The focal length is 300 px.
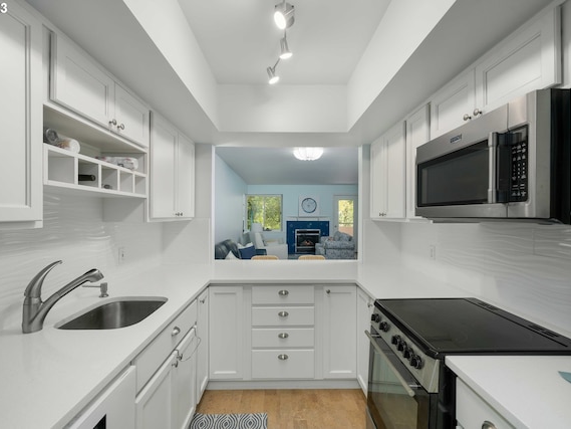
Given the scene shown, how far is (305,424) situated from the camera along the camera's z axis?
1.94 metres

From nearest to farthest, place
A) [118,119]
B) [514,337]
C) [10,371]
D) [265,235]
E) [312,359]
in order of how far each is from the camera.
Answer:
[10,371] < [514,337] < [118,119] < [312,359] < [265,235]

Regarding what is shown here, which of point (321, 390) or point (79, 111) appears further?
point (321, 390)

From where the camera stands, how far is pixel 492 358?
1004 mm

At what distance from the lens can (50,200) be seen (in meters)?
1.47

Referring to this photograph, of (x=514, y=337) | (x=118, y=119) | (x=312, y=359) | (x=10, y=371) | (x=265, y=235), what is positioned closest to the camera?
(x=10, y=371)

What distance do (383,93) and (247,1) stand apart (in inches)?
34.6

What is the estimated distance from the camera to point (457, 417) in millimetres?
970

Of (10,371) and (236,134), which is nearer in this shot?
(10,371)

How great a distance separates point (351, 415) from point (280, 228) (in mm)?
7749

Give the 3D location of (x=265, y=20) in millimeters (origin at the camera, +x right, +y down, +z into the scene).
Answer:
(-115, -1102, 1710)

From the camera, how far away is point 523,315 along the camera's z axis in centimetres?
140

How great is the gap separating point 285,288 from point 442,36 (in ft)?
5.71

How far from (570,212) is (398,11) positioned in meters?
1.15

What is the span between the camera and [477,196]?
45.1 inches

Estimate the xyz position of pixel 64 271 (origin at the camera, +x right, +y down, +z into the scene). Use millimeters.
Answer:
(-1156, 299, 1563)

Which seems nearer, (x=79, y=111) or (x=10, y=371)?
(x=10, y=371)

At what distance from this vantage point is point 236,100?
2475mm

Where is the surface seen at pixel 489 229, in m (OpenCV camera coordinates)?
(1.12, 0.08, 1.66)

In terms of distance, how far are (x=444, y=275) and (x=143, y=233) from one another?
232 cm

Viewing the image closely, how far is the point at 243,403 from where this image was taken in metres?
2.14

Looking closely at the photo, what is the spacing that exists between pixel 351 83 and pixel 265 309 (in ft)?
6.04

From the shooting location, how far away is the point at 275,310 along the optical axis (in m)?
2.23
